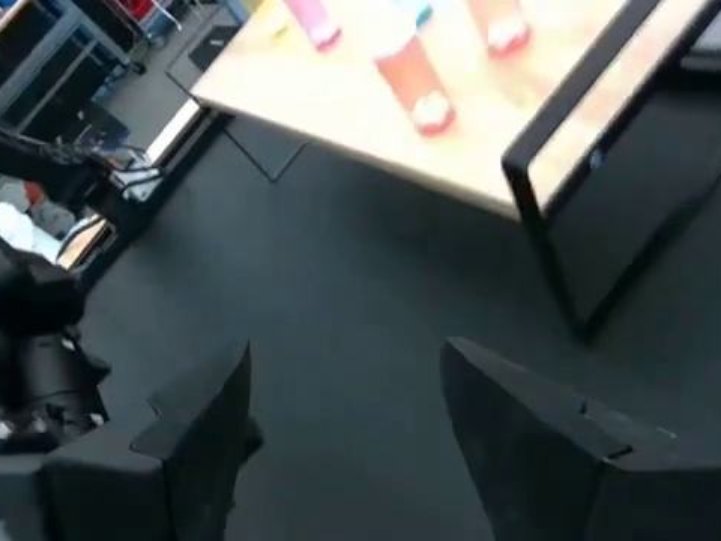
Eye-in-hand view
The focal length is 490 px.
Query: How far vertically does the bottle near column 320, row 24 sit from the gripper's forward line, in the gripper's own frame? Round it.
Result: 10 cm up.
Query: Would the bottle near column 320, row 24 remain out ahead of the end effector after it moves 50 cm forward?
Result: No.
